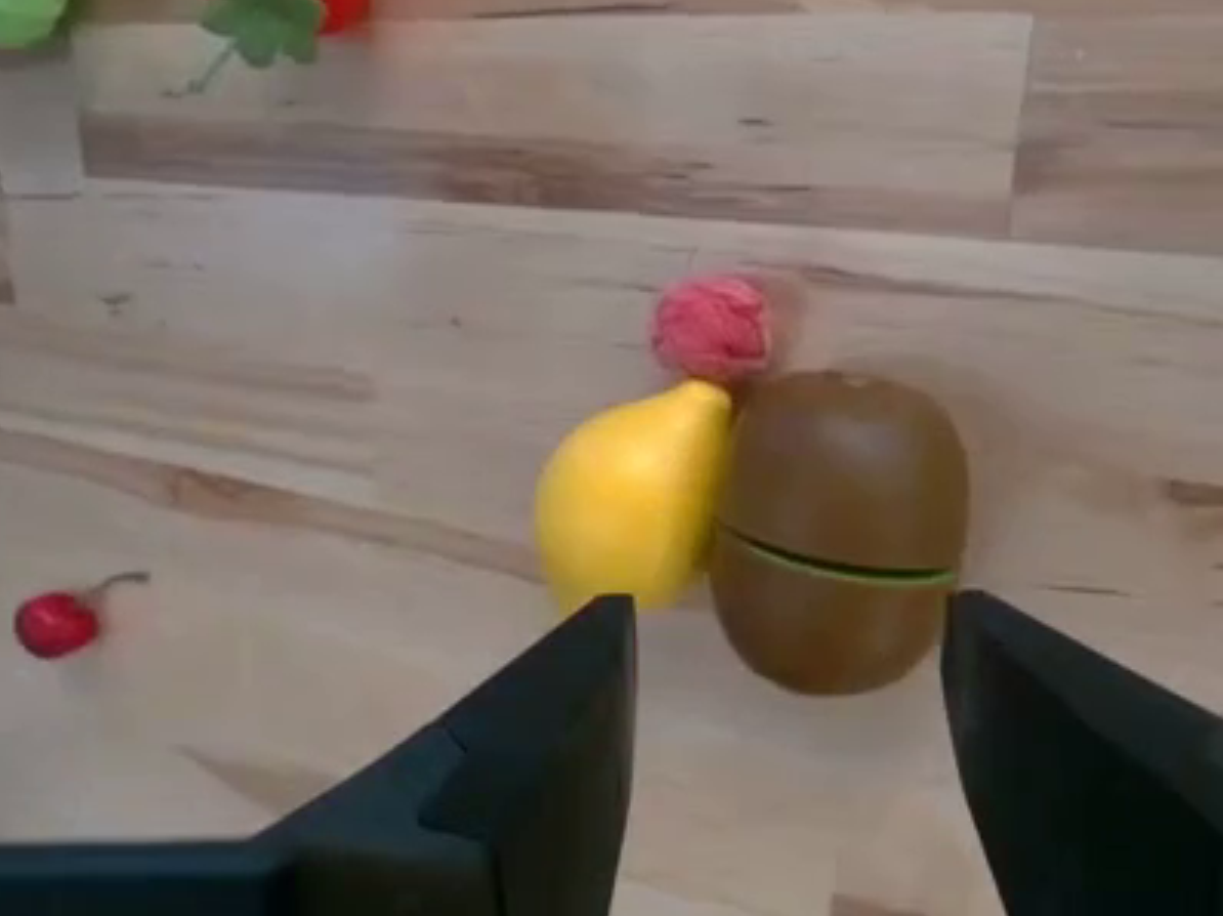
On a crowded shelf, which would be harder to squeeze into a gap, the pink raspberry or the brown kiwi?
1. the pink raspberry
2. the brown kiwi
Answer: 2
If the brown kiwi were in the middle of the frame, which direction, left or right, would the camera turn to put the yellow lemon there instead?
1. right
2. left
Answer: 2
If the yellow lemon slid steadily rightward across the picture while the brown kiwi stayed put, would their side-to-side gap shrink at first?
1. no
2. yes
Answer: 2
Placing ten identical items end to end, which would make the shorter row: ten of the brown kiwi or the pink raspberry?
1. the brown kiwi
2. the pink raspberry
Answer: 2
